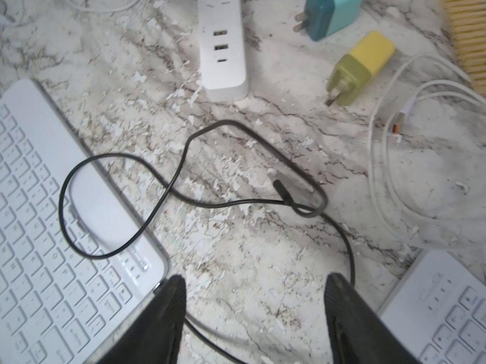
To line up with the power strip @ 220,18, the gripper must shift left.
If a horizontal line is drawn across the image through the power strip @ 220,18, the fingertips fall below it.
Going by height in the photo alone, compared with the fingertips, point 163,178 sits higher.
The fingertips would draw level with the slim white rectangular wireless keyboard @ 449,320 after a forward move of 45 millimeters.
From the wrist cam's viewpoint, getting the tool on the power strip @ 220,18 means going up.
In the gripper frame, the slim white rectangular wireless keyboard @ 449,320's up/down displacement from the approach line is 95 millimeters down.
